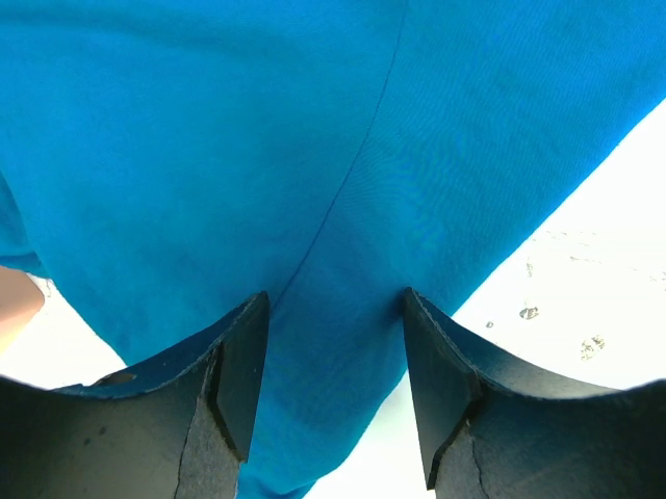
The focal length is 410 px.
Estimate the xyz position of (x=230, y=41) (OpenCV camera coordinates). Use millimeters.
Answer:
(-37, -72, 139)

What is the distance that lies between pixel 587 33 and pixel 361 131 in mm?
75

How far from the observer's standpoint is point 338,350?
0.501 ft

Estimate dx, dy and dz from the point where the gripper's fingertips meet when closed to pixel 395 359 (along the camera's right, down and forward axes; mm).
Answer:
(23, 22, 4)

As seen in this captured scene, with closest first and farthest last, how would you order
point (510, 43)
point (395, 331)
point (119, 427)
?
point (119, 427), point (510, 43), point (395, 331)

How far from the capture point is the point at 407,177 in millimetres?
138

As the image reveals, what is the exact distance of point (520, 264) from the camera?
0.145m

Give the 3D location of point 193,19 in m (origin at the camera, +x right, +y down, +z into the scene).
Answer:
(-0.051, -0.081, 0.140)

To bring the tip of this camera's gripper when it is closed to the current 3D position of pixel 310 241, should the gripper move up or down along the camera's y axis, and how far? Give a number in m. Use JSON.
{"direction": "up", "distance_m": 0.022}

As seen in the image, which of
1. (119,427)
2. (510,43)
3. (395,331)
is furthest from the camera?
(395,331)

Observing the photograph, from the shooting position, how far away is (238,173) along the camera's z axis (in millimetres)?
147

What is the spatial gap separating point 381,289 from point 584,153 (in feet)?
0.263

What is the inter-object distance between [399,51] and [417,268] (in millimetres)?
73

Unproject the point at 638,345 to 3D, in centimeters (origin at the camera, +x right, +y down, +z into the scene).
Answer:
(10.6, 3.3, 14.2)

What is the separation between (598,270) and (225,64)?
148mm

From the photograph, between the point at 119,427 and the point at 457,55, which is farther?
the point at 457,55

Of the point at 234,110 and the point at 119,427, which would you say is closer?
the point at 119,427

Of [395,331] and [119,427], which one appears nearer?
[119,427]

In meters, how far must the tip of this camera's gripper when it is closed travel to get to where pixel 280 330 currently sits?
0.024

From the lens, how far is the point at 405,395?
0.167m

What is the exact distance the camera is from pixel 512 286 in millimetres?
147

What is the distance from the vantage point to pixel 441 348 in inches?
3.65

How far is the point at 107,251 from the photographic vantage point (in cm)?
15.8

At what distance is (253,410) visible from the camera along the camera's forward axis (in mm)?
120

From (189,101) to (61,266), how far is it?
8.3 cm

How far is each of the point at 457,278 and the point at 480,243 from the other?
0.047ft

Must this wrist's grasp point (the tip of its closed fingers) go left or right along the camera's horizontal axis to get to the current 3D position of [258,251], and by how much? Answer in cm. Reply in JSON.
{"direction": "left", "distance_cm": 2.8}
